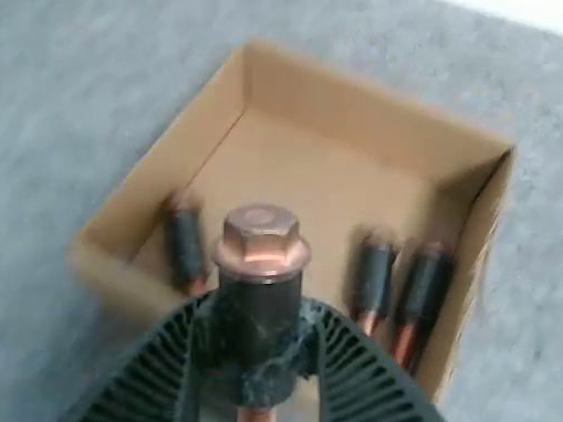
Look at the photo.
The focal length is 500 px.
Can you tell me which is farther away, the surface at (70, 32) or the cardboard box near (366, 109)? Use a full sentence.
Out of the surface at (70, 32) and the cardboard box near (366, 109), the one further from the camera is the surface at (70, 32).
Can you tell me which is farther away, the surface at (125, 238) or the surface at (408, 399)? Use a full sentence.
Out of the surface at (125, 238) and the surface at (408, 399), the one further from the camera is the surface at (125, 238).
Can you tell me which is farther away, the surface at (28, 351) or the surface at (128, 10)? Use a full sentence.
Out of the surface at (28, 351) and the surface at (128, 10), the one further from the camera is the surface at (128, 10).
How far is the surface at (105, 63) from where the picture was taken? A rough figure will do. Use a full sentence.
From where the picture was taken, the surface at (105, 63) is about 34 cm away.
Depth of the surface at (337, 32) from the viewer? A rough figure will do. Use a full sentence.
The surface at (337, 32) has a depth from the camera of 37 cm.
